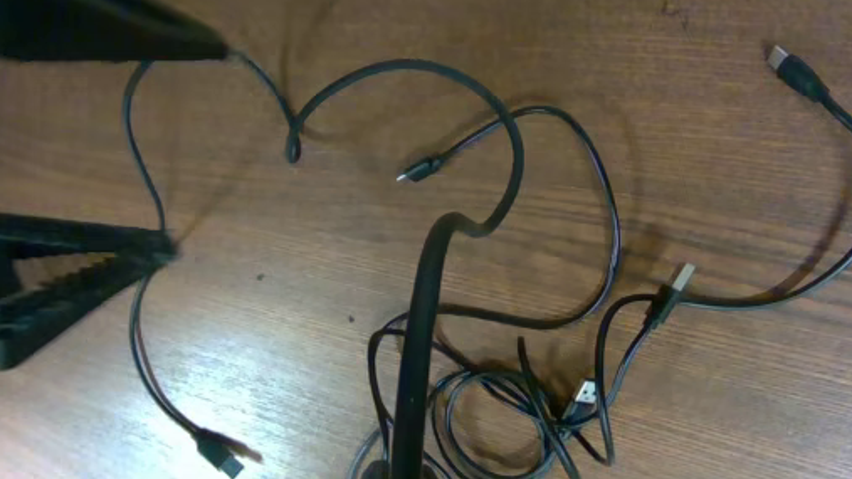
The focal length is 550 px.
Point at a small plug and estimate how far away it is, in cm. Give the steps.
Location: (792, 69)
Endpoints: (770, 53), (826, 97)
Apparent size = sqrt((826 - 770)^2 + (97 - 53)^2) = 71 px
Actual size ≈ 2.9 cm
Depth = focal length * actual size / apparent size = 550 * 2.9 / 71 = 22.5 cm
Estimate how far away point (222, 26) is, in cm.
34.0
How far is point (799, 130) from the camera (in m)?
0.231
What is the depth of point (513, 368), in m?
0.296
